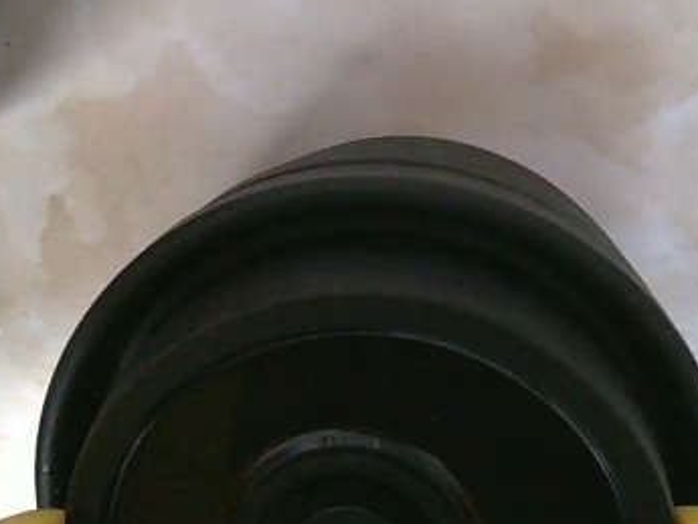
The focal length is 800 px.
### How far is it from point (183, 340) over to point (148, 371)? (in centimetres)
0.5 centimetres

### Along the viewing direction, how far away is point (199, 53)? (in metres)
0.143 metres

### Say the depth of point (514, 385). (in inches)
3.2 inches

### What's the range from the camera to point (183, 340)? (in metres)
0.083 metres

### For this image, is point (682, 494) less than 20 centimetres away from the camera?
yep

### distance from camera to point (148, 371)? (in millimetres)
84 millimetres

